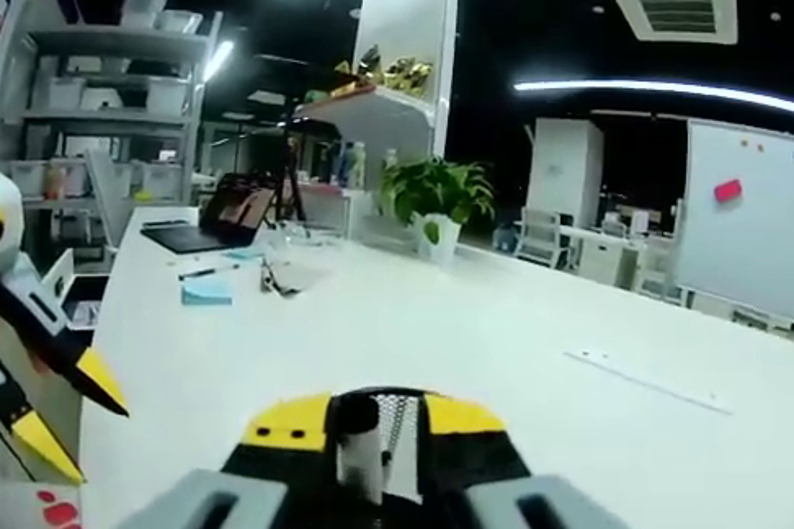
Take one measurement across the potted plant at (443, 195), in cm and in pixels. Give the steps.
True span ≈ 29.4 cm
Opposite edges: (405, 224), (481, 167)
Apparent span = √((481 − 405)² + (224 − 167)²) = 95 px
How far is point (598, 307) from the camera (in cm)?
67.1
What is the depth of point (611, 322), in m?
0.570
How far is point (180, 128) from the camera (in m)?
2.166
